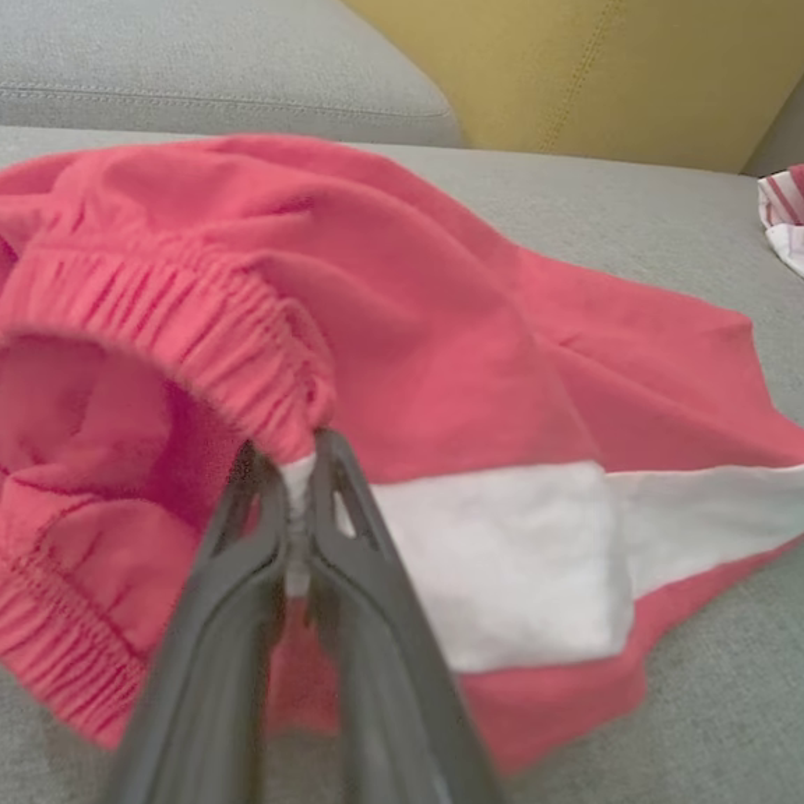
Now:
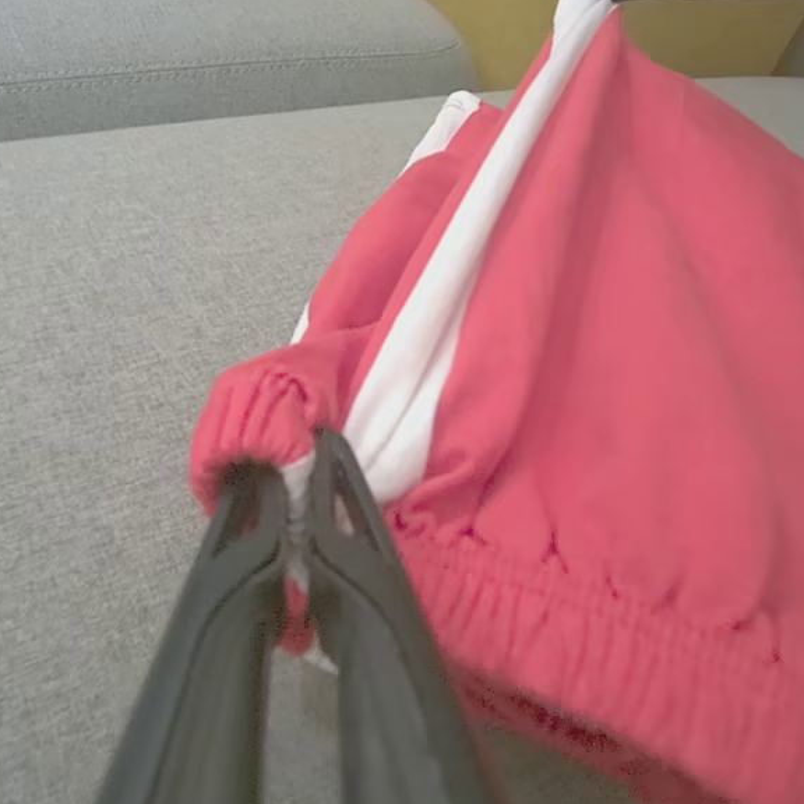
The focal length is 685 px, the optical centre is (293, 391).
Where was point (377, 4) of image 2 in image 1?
[379, 71]
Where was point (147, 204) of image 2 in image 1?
hidden
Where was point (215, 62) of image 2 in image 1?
[225, 97]
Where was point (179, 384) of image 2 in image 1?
hidden
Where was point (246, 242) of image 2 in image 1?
hidden
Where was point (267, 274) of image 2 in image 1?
hidden
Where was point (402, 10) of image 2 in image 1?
[401, 78]
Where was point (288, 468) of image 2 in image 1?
on the gripper
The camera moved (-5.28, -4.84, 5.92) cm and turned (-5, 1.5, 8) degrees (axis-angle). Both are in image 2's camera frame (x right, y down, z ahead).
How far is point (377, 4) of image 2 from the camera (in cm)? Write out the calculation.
Same point in image 1: (379, 71)
Lens distortion: small
With the camera's turn undone = (379, 71) rotated by (5, -1.5, -8) degrees = (313, -12)
Parallax in x = 313 - 377 = -64 px
Pixels from centre = 313 - 293 = 20 px
Depth = (focal length * move right - pixels from centre * move ahead) / parallax = (685 * (-5.28) - 20 * 5.92) / (-64) = (-3616.8 - 118.4) / (-64) = -3735.2 / (-64) = 58.4 cm
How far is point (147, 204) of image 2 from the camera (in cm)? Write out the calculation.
Same point in image 1: hidden, so can't triangulate
Depth by eye ≈ 25.6 cm
